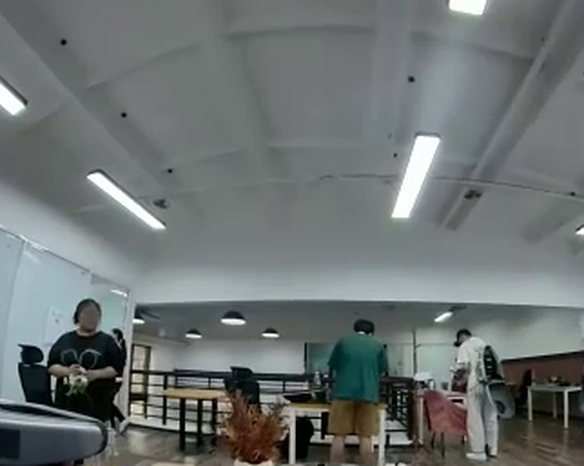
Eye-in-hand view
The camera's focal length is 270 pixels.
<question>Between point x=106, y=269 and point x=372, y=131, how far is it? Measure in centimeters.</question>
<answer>around 411.1 cm</answer>
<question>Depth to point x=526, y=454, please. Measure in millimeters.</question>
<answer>around 1769 mm</answer>
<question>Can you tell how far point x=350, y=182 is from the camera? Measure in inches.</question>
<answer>around 150.2 in</answer>
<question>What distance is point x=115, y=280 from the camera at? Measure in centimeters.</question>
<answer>around 401.8 cm</answer>
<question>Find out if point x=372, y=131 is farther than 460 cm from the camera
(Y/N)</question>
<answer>N</answer>
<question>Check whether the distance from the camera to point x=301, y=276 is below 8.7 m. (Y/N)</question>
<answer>Y</answer>
